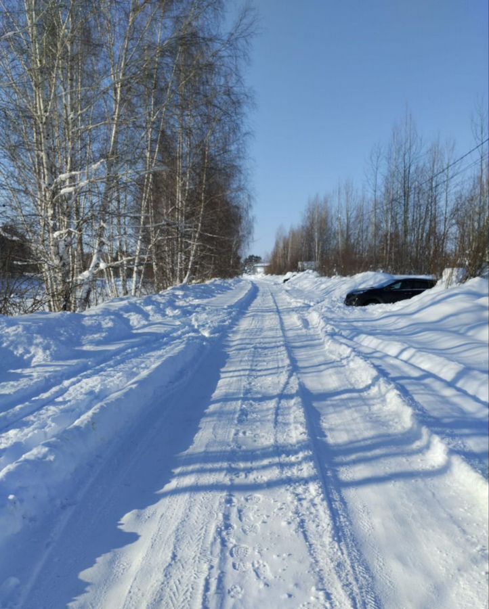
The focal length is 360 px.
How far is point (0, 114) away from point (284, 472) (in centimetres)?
910

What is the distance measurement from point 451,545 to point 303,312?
35.7 ft

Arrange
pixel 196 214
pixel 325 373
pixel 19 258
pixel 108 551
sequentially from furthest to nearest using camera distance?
pixel 196 214, pixel 19 258, pixel 325 373, pixel 108 551

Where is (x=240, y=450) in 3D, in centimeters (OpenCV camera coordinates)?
(-3, 130, 321)

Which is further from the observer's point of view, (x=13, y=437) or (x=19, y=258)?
(x=19, y=258)

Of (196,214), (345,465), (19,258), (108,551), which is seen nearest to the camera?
(108,551)

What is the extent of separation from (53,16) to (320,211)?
50.8m

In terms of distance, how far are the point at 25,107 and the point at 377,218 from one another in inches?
1204

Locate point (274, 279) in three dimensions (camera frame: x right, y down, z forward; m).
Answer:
(5.58, -4.70, 67.00)

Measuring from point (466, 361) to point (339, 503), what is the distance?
299cm

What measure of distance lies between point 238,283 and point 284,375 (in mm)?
36747

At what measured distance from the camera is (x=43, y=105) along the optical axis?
842 centimetres

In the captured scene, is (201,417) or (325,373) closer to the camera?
(201,417)

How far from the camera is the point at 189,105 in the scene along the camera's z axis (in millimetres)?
12164

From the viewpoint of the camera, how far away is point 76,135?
8969 mm

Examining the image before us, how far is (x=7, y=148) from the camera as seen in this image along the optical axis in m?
8.12

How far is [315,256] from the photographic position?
5403 cm

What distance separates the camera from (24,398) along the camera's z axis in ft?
13.8

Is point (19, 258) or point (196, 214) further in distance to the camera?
point (196, 214)

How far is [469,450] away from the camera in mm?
2984

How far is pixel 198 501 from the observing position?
8.32ft

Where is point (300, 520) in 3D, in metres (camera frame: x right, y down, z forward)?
(0.36, 1.39, 2.32)

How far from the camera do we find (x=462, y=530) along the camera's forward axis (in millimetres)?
2230
